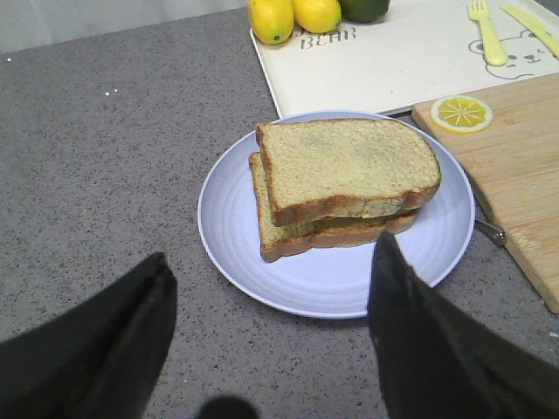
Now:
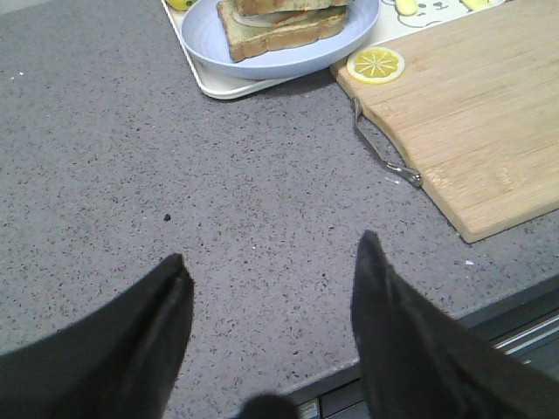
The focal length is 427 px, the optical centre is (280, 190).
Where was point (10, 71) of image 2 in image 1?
[105, 87]
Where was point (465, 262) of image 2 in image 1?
[549, 333]
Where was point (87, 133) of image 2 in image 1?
[171, 152]
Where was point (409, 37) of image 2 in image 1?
[498, 88]
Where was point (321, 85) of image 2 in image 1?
hidden
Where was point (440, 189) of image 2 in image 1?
[526, 252]
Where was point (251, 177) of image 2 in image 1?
hidden
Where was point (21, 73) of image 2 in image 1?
[115, 90]
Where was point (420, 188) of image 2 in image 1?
[503, 247]
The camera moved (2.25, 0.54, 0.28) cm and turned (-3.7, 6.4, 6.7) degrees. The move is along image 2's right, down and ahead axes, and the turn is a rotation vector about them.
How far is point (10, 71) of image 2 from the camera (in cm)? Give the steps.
Same point in image 1: (105, 87)
Lens distortion: small
Without the rotation = (105, 87) rotated by (3.7, -6.4, -6.7) degrees = (29, 76)
Disparity in x = 29 - 10 = 19 px
Pixels from centre = 29 - 280 = -251 px
Depth = (focal length × move right - pixels from centre × move ahead) / disparity = (427 × 2.25 - (-251) × 0.28) / 19 = (960.75 - (-70.28)) / 19 = 1031.03 / 19 = 54.3 cm
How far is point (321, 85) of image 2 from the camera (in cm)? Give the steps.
Same point in image 1: hidden, so can't triangulate
Estimated depth ≈ 45.6 cm
